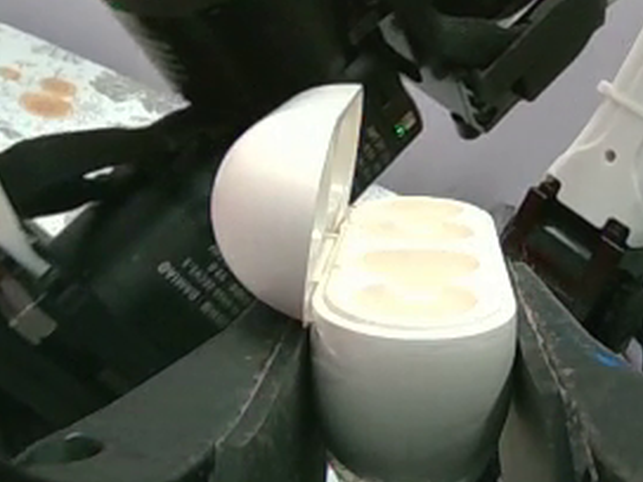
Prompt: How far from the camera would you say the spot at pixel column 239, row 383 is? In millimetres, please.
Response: 96 millimetres

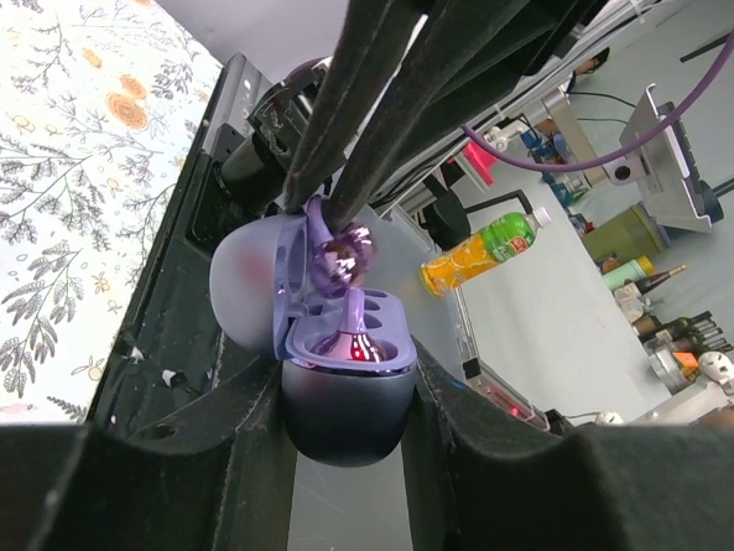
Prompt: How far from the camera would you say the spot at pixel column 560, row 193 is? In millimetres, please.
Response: 3026 millimetres

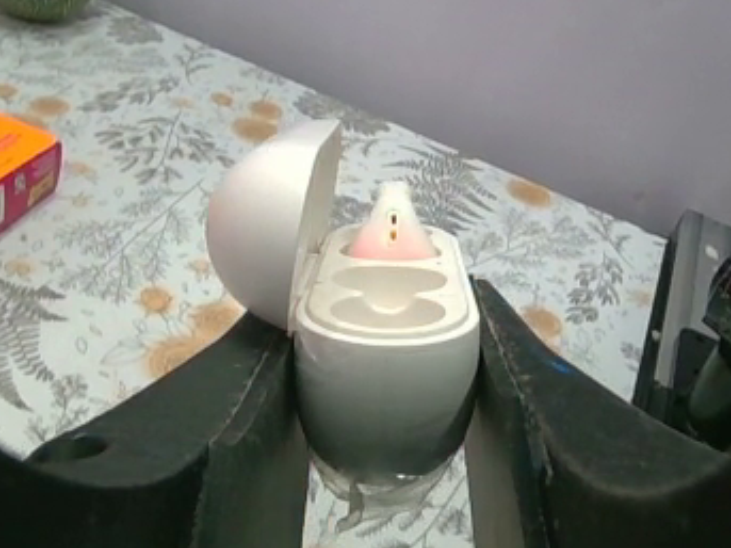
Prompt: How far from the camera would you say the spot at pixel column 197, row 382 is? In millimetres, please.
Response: 97 millimetres

